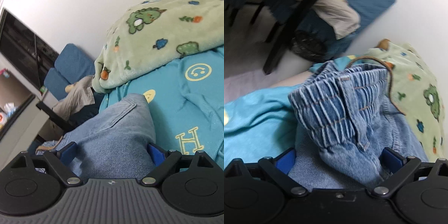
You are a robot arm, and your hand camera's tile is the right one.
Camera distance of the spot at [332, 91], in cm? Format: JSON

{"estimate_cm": 12.0}

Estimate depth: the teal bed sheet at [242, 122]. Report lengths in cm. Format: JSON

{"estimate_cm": 14.2}

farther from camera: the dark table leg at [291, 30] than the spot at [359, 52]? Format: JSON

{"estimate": false}

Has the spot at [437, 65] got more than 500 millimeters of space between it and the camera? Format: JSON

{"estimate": true}

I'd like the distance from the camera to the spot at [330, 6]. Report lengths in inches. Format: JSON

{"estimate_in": 22.6}

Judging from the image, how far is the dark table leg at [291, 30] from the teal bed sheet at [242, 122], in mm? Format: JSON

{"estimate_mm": 544}

